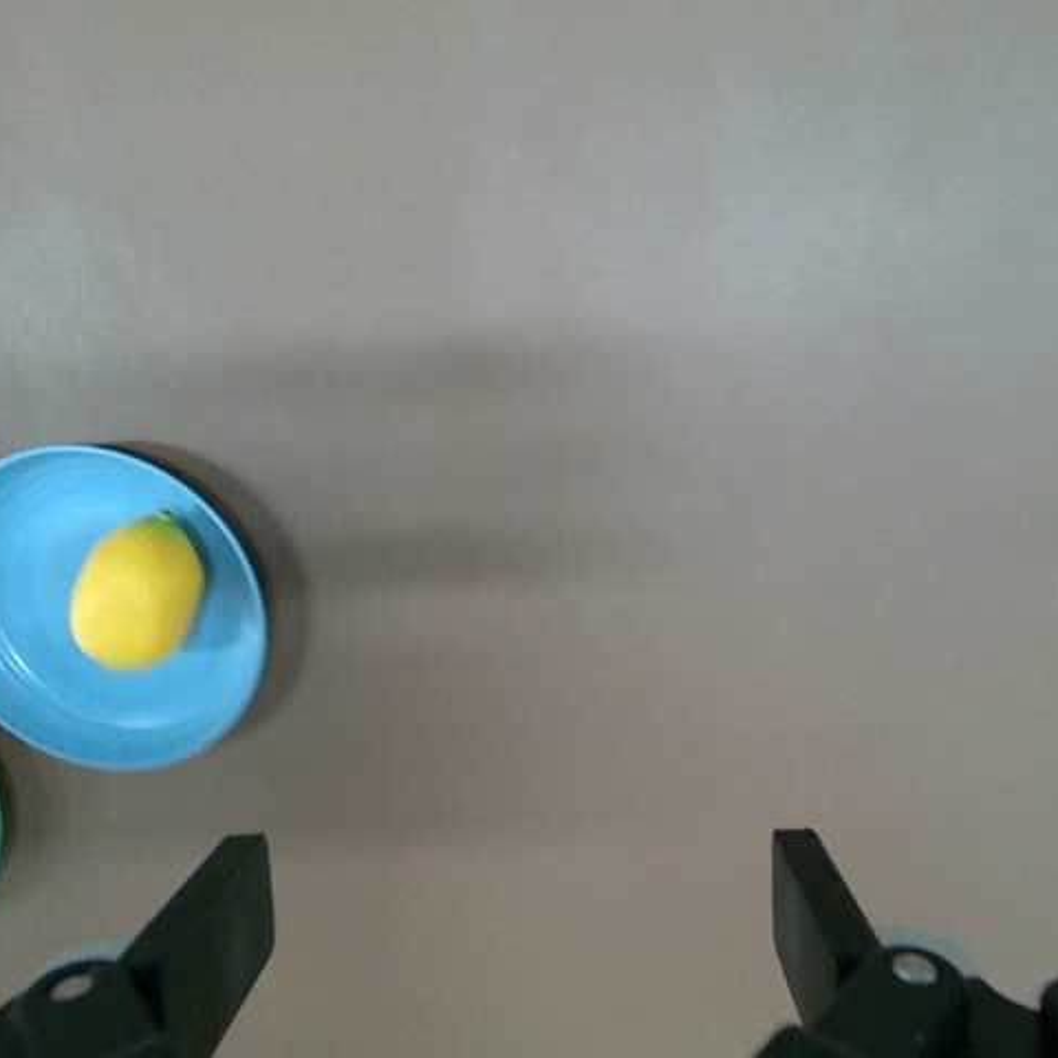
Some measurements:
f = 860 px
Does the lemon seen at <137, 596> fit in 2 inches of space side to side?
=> no
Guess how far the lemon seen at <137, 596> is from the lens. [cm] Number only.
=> 44.5
